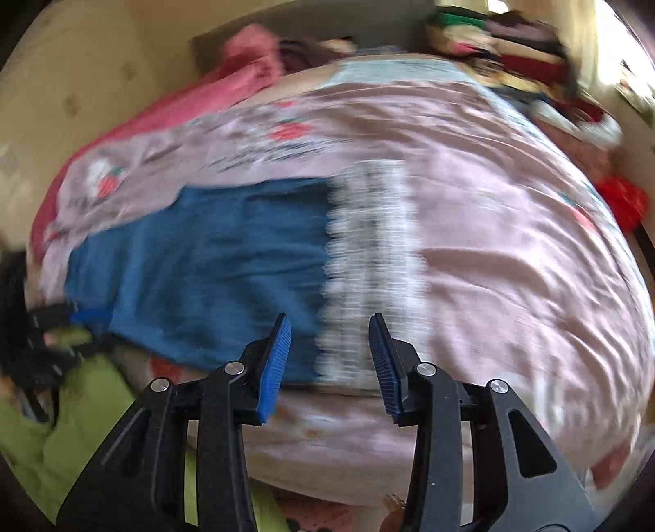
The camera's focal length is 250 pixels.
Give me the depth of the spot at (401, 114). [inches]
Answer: 15
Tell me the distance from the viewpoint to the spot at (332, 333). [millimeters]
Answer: 166
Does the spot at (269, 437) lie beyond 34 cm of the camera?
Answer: no
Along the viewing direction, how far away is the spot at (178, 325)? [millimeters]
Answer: 197
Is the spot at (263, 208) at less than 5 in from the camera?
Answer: no
